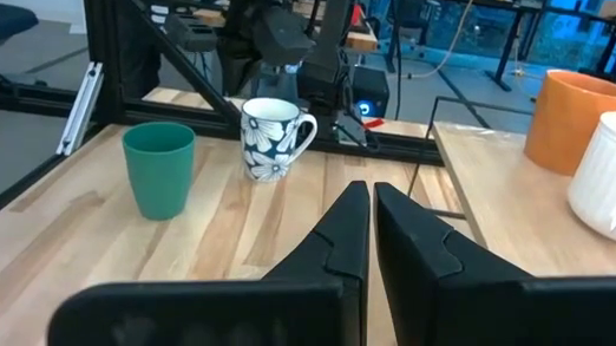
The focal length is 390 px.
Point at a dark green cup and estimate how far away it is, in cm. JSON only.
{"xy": [159, 143], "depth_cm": 47.6}
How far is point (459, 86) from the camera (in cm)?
425.6
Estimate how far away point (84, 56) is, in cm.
322.1
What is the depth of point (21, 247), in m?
0.394
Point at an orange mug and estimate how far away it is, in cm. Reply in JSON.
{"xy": [576, 97], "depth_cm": 38.0}
